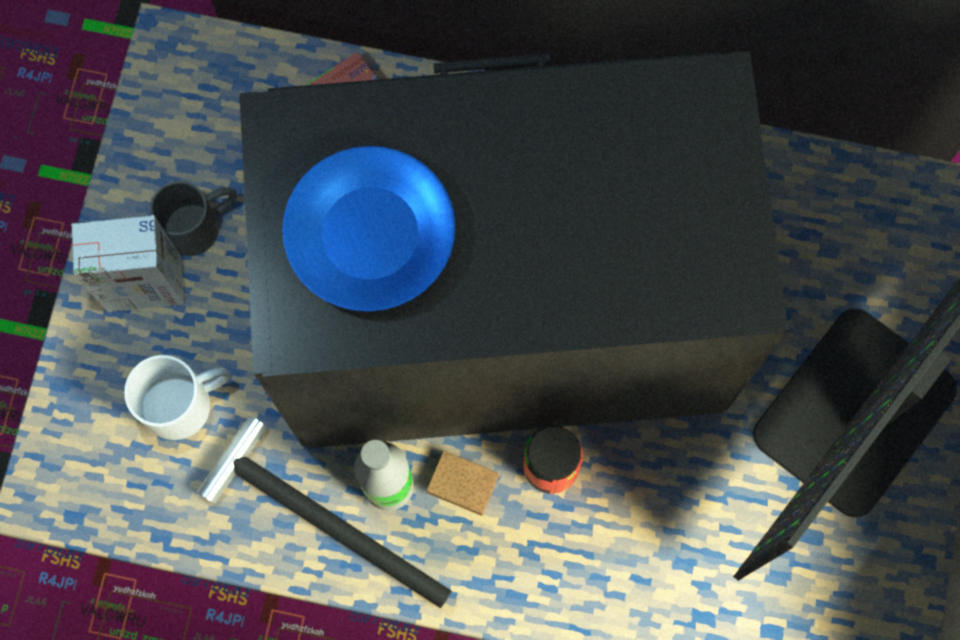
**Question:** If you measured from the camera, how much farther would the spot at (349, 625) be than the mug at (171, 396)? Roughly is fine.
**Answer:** 0.8 m

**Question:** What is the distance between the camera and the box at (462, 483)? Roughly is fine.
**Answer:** 1.9 m

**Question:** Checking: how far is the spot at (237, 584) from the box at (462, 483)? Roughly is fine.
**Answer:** 0.3 m

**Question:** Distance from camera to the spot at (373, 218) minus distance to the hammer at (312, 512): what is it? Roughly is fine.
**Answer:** -0.3 m

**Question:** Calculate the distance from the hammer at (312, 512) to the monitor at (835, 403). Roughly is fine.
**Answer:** 0.6 m

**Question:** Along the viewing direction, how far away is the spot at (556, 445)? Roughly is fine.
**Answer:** 1.8 m

